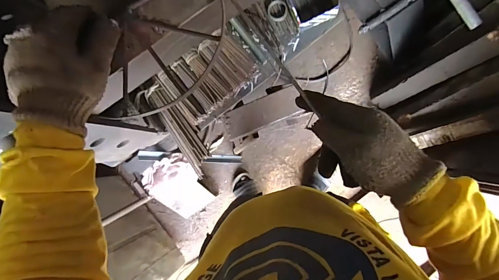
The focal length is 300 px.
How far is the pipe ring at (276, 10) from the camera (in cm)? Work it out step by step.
Edges: (277, 0), (277, 22)
Actual span ≈ 7.0 cm
Apparent span = 22 - 0 = 22 px
Distance = focal length · actual span / apparent span = 300 · 7.0 / 22 = 95.5 cm
